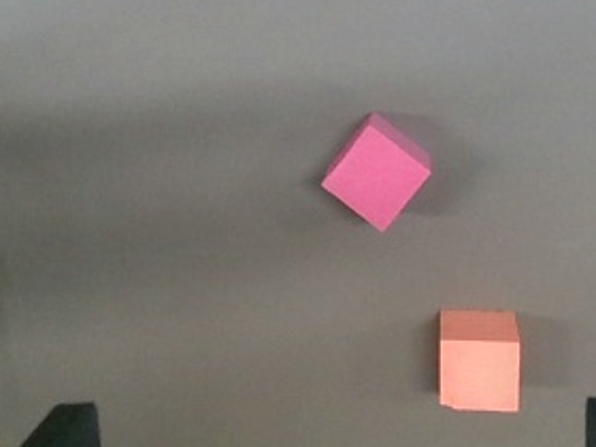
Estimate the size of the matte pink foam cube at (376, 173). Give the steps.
Real span ≈ 6.8 cm
Edges: (351, 207), (406, 136)
Span in pixels = √((406 − 351)² + (207 − 136)²) = 90 px
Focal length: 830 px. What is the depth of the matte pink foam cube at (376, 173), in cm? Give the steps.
Distance = focal length × real span ÷ span in pixels = 830 × 6.8 ÷ 90 = 62.7 cm
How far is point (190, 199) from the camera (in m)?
0.684
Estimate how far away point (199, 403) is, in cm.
71.7
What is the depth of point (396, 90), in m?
0.662
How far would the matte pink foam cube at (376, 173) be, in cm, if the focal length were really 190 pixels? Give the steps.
Distance = focal length × real span ÷ span in pixels = 190 × 6.8 ÷ 90 = 14.4 cm
